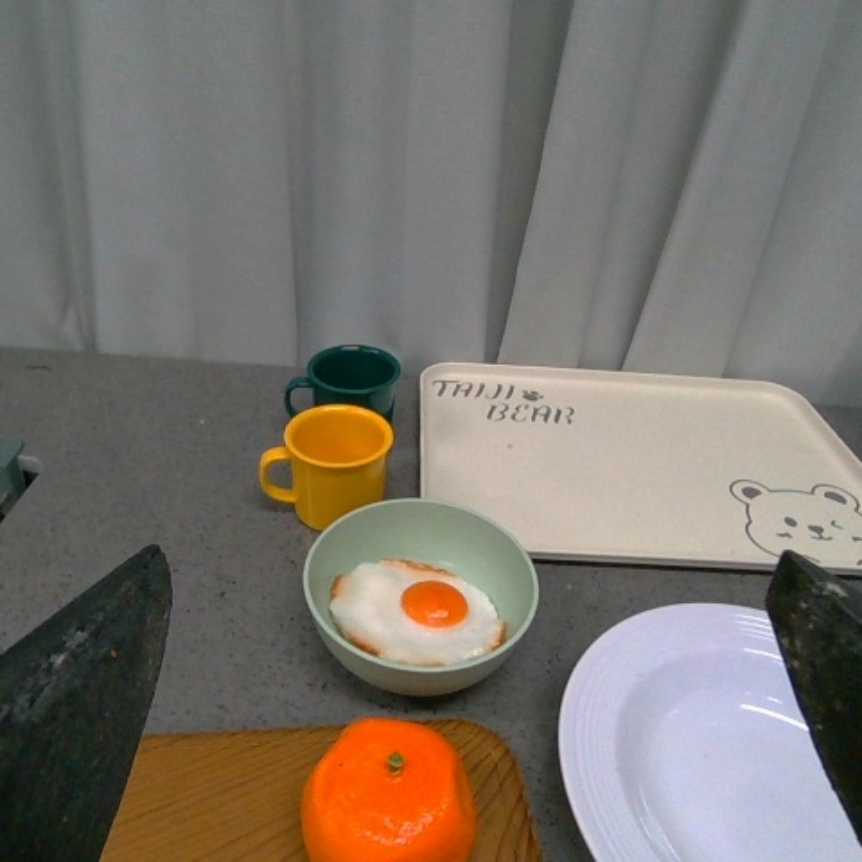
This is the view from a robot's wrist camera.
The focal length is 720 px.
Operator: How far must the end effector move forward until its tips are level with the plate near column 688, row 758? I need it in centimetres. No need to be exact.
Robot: About 17 cm.
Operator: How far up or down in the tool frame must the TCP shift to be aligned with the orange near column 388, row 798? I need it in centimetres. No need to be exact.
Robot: Move the gripper 20 cm down.
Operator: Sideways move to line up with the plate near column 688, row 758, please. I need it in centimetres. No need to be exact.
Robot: I'd say 15 cm to the right.
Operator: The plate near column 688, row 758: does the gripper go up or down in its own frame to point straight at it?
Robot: The gripper should go down.
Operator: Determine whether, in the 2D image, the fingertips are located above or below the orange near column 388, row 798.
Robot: In the 2D image, the fingertips are above the orange near column 388, row 798.
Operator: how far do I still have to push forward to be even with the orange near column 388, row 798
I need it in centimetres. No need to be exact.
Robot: The orange near column 388, row 798: 10 cm.
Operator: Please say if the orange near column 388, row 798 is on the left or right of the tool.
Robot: Confirmed: left.
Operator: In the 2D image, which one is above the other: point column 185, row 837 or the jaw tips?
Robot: In the 2D image, the jaw tips are above point column 185, row 837.
